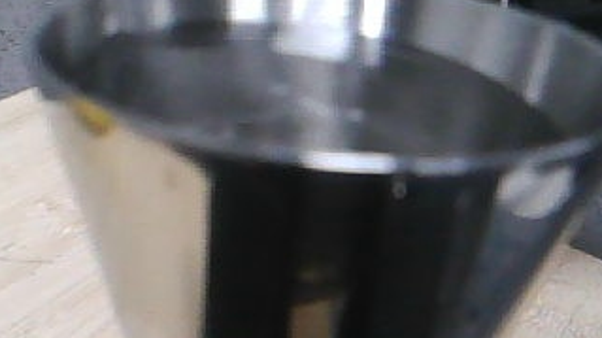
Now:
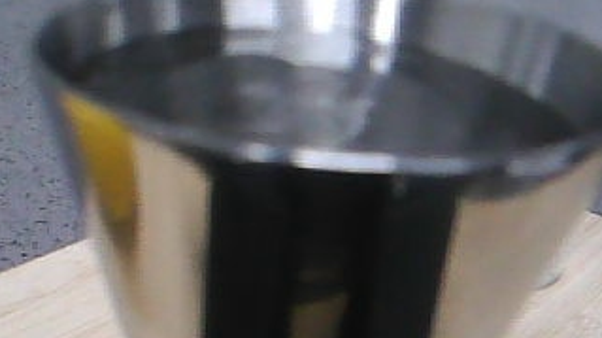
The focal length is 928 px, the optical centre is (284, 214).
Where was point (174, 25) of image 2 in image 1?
moved
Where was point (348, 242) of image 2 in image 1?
on the gripper
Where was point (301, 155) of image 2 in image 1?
moved
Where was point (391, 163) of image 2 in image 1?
moved
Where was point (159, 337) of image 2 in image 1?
moved
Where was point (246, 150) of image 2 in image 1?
moved
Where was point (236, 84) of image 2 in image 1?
moved
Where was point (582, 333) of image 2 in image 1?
hidden
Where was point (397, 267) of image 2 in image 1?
on the gripper
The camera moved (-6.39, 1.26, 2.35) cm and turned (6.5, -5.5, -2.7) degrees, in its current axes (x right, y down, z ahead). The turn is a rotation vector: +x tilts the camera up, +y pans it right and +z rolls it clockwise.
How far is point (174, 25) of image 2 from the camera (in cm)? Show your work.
Match in image 1: it moved, so can't triangulate
Depth ≈ 11.1 cm
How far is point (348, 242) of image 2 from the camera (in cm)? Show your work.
Match in image 1: it moves with the camera, so can't triangulate
Depth ≈ 6.2 cm
